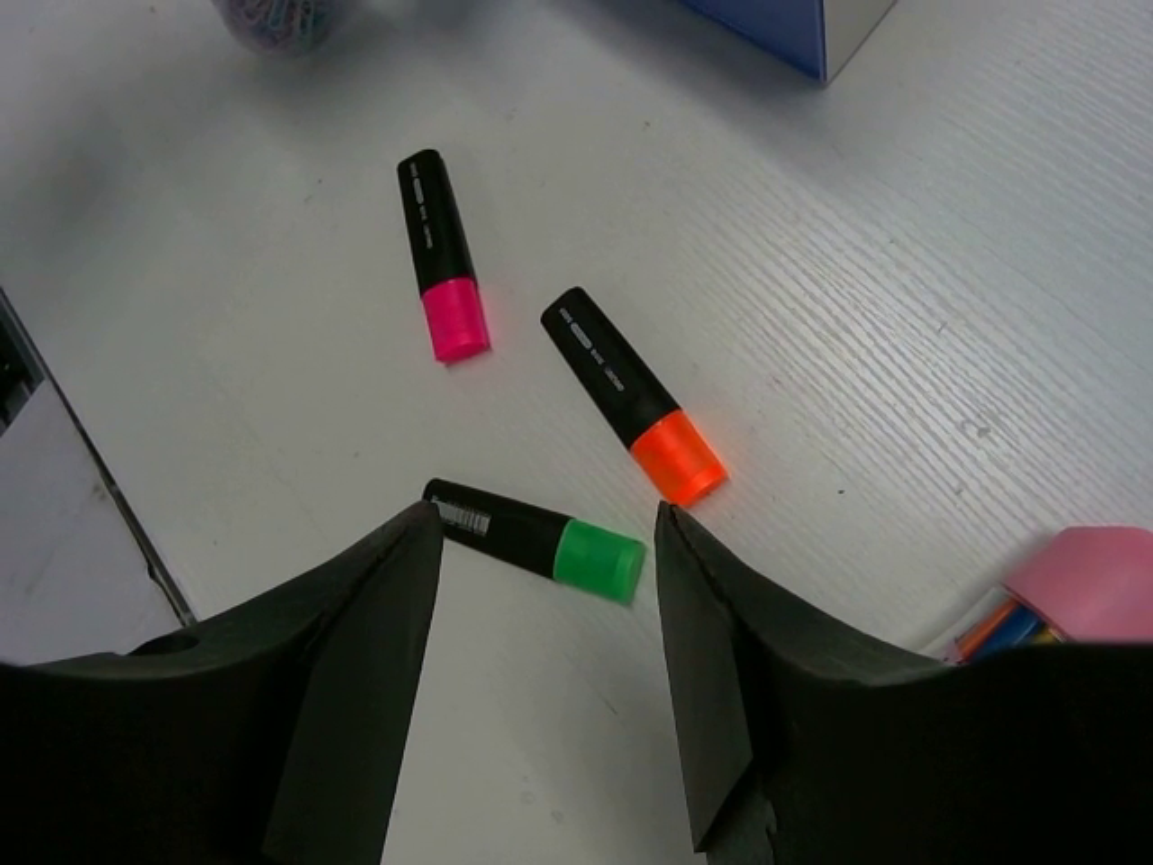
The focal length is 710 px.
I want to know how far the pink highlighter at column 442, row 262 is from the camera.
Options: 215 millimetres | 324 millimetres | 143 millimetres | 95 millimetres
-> 324 millimetres
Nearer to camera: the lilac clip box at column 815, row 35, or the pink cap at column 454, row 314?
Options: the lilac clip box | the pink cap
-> the lilac clip box
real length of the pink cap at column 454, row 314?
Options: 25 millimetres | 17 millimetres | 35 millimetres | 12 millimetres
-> 35 millimetres
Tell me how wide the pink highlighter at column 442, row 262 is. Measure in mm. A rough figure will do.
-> 26 millimetres.
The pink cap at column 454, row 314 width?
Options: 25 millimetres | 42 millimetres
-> 25 millimetres
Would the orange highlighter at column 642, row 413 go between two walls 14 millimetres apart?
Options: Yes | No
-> No
